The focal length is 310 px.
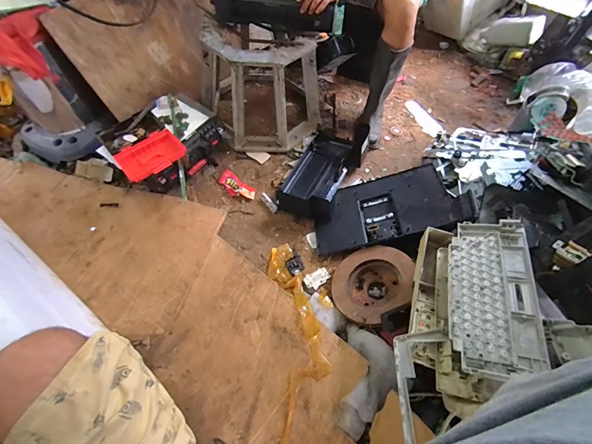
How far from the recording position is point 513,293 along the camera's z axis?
2.088 ft

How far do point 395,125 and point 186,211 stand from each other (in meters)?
0.926

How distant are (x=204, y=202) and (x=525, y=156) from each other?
1055 millimetres

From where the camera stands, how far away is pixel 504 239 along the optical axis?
707mm

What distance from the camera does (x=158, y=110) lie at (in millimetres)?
1139

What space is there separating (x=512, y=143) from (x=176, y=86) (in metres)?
1.295

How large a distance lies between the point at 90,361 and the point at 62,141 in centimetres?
100.4

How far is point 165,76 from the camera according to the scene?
4.056ft

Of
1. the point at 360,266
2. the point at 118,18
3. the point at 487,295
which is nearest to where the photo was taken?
the point at 487,295

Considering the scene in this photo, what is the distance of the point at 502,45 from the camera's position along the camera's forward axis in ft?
4.848

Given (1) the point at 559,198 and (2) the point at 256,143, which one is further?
(2) the point at 256,143

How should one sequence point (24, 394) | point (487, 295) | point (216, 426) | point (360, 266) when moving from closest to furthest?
1. point (24, 394)
2. point (487, 295)
3. point (216, 426)
4. point (360, 266)

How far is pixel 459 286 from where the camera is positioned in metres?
0.662

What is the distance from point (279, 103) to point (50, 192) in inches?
34.87

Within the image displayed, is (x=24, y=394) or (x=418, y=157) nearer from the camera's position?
(x=24, y=394)

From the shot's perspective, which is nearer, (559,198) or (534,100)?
(559,198)

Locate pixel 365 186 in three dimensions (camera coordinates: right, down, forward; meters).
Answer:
(0.246, -0.126, 1.099)

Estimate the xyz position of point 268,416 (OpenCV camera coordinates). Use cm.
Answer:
(-6.8, 48.1, 76.6)

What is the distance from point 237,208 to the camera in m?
1.119

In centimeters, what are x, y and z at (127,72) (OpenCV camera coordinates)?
(-61.1, -54.0, 112.1)

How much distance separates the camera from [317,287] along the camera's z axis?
3.115 ft

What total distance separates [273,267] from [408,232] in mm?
428

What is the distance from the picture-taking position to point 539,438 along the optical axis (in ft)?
0.567
